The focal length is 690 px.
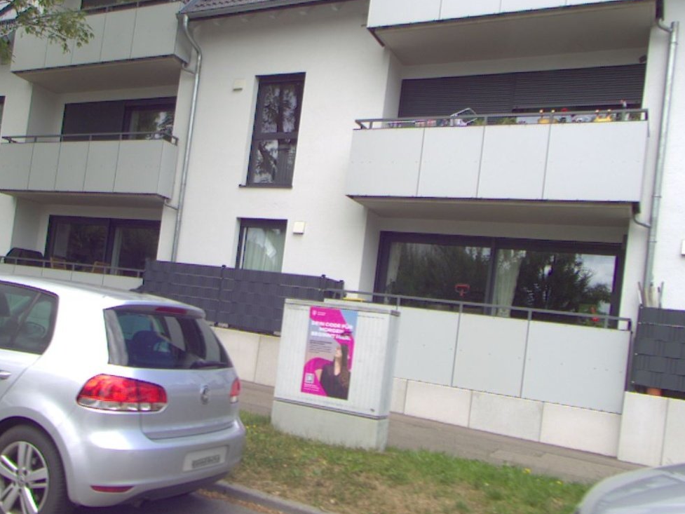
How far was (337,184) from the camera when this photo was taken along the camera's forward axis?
515 inches

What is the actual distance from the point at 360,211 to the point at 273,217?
180 cm

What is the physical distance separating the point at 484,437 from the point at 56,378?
729 cm

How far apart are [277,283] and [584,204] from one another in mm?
4949

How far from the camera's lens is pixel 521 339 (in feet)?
34.7

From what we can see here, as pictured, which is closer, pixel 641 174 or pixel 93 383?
pixel 93 383

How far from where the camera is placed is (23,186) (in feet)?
50.9

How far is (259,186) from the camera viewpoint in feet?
45.8

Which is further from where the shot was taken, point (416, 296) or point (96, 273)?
point (96, 273)

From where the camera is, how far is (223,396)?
450cm

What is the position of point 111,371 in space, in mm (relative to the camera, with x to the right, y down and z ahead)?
(-1305, 622, 3758)

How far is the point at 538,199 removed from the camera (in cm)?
1081

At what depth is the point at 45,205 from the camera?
671 inches

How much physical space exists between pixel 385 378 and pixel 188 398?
9.40ft

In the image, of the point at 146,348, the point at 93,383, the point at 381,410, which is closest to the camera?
the point at 93,383

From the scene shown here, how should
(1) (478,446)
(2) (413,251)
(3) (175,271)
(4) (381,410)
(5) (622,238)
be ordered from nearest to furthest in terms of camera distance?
(4) (381,410) < (1) (478,446) < (5) (622,238) < (3) (175,271) < (2) (413,251)

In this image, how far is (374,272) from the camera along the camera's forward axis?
13.3 meters

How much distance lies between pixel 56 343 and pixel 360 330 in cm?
339

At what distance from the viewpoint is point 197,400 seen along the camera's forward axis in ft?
13.7

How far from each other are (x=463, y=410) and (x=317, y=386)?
4.49 meters

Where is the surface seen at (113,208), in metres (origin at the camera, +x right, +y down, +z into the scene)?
(-5.51, -1.14, 16.14)

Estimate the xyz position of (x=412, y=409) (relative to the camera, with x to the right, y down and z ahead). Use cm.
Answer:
(106, 230, 1097)
